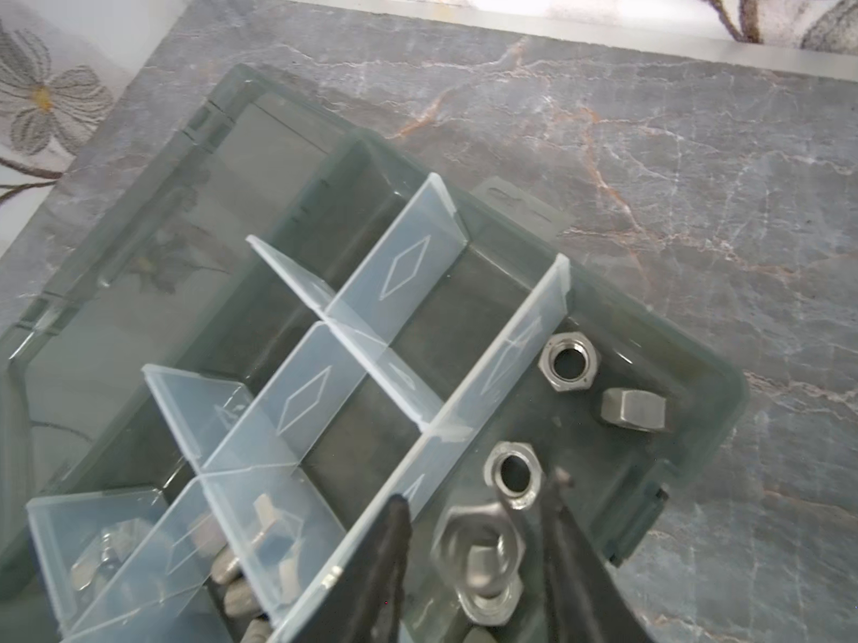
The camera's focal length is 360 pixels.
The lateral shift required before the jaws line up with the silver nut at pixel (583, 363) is 2.0 in to the right.
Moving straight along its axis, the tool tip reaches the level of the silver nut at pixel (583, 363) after 2.9 in.
